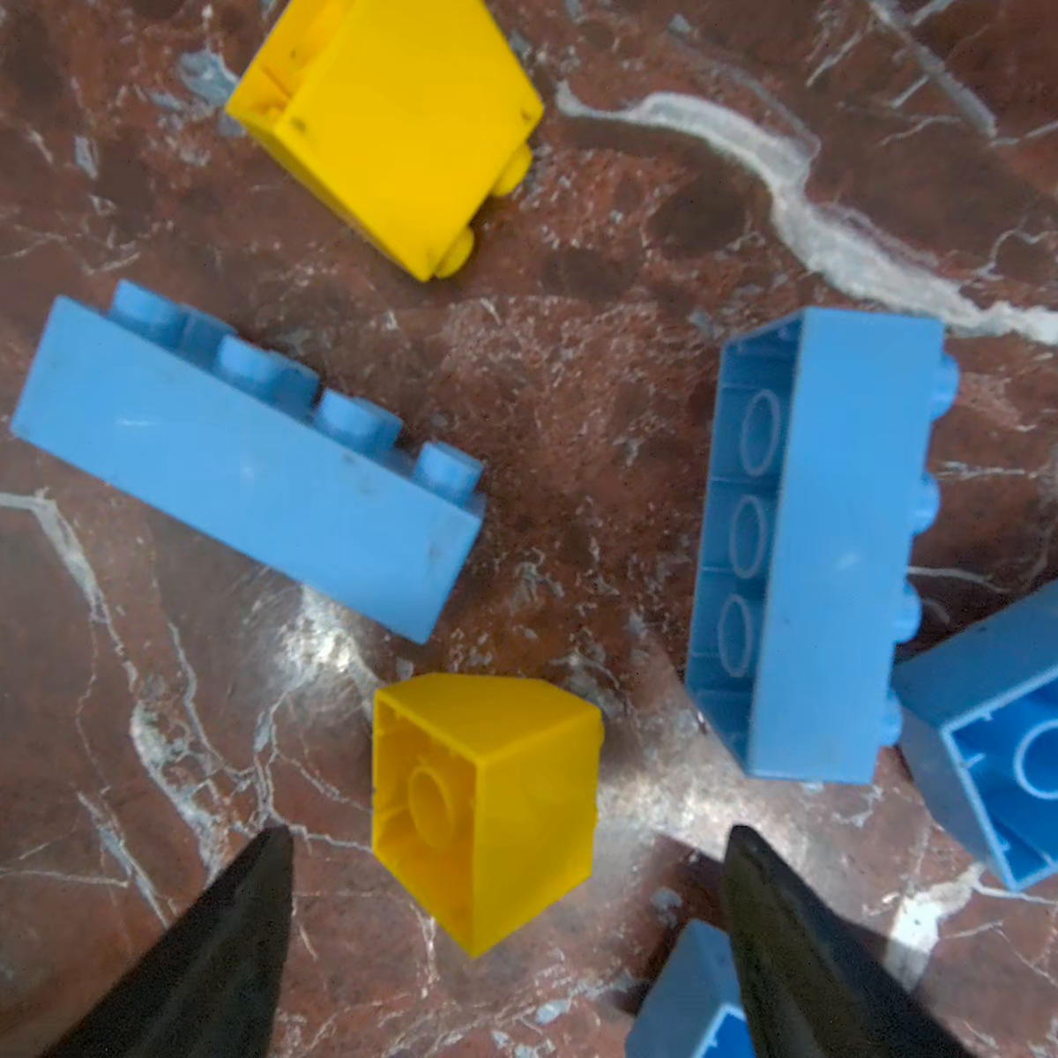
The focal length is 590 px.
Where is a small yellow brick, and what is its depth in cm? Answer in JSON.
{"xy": [487, 805], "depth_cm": 9.1}
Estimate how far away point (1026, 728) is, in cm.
9.8
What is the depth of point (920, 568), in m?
0.115
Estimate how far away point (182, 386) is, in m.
0.080
